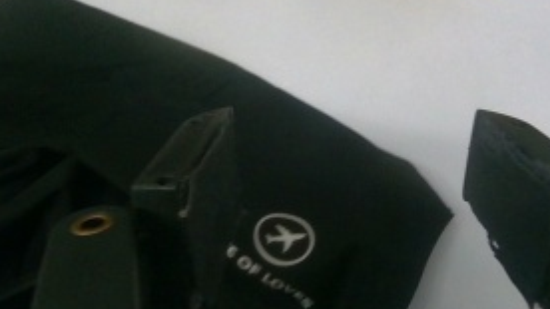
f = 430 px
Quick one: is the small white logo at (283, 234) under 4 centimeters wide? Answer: Yes.
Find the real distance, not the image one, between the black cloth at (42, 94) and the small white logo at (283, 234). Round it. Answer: 16 centimeters.
